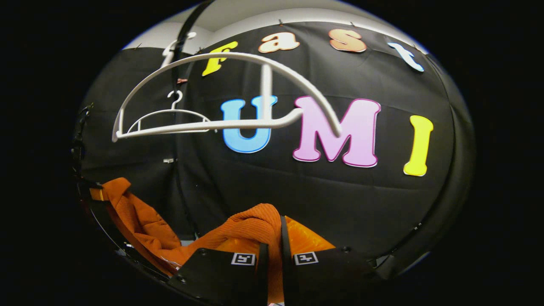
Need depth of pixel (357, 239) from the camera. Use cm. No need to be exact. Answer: 46 centimetres
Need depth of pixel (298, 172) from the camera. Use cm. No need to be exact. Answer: 57 centimetres
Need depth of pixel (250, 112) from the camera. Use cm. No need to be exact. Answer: 62 centimetres
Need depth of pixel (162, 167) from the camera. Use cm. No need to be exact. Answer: 75 centimetres
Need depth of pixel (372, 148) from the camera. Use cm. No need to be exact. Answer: 42 centimetres
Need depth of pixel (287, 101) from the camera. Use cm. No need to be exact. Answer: 55 centimetres
